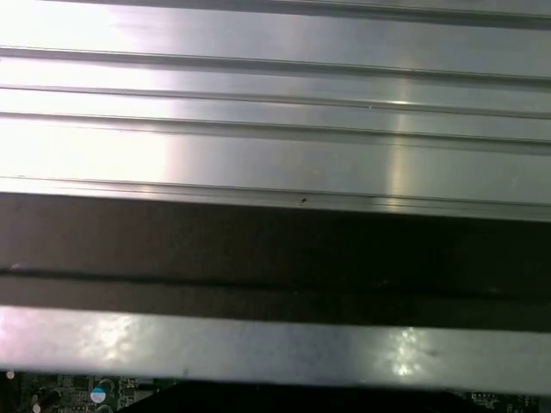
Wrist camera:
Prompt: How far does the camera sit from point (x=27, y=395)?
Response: 0.181 metres

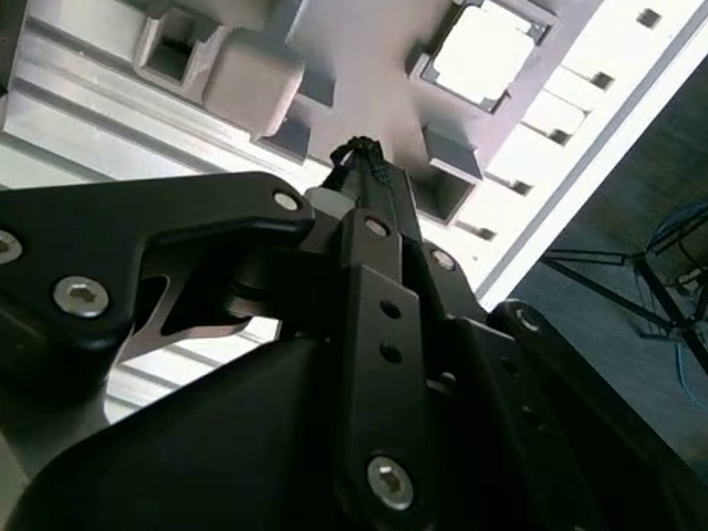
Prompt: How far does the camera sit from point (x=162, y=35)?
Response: 0.311 metres

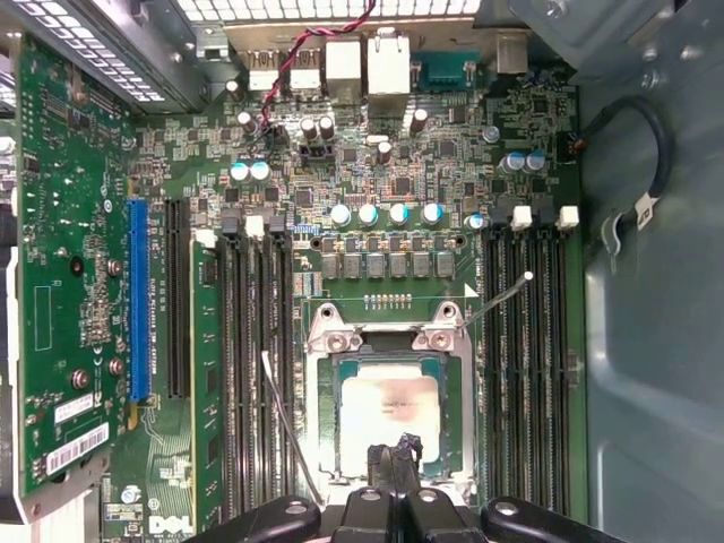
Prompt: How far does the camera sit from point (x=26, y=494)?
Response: 0.138 metres

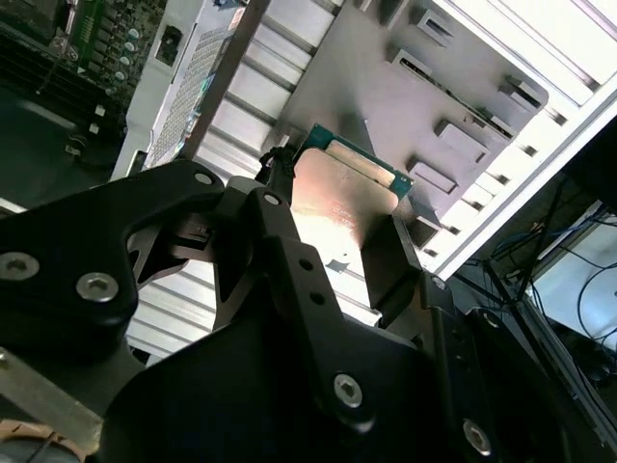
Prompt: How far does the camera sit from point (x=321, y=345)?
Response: 0.070 metres

